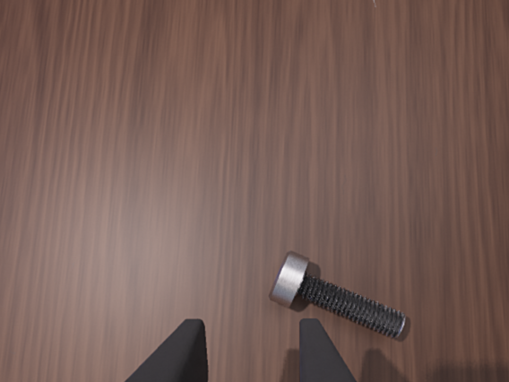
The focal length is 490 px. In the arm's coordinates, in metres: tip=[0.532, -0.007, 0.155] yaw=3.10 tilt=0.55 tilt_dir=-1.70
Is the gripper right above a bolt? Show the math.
Bolt: pixel (332, 297)
Where the gripper would land: (259, 336)
Gap right in the image ≈ 0.025 m
Gap up in the image ≈ 0.014 m
Image right, in the arm's axes = (cos(yaw), sin(yaw)) = (cos(3.10), sin(3.10)) = (-0.999, 0.042)
Image up, in the arm's axes = (-sin(yaw), cos(yaw)) = (-0.042, -0.999)
Move = gap right * image right + gap up * image up = 0.025 * (-0.999, 0.042) + 0.014 * (-0.042, -0.999) = (-0.026, -0.013) m
New position = tip + move = (0.532, -0.007) + (-0.026, -0.013) = (0.506, -0.020) m
Distance to move = sqrt((-0.026)^2 + (-0.013)^2) = 0.029 m
Lined up (within 0.02 m)? 0.029 >= 0.02, so no
